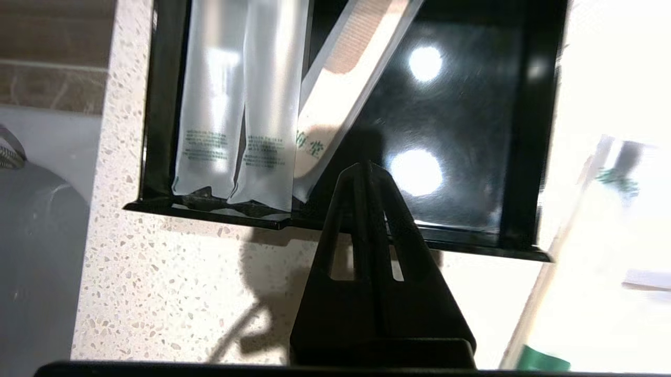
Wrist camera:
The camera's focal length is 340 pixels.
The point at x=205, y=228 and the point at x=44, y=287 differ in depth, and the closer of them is the point at x=205, y=228.
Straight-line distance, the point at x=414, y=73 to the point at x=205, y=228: 16.0cm.
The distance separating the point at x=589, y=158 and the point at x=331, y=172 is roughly 14.9cm.
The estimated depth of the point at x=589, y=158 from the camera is 19.5cm.
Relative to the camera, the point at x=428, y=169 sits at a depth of 19.6cm.
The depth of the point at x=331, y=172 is 20.1cm.
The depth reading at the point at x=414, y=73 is 19.4cm.
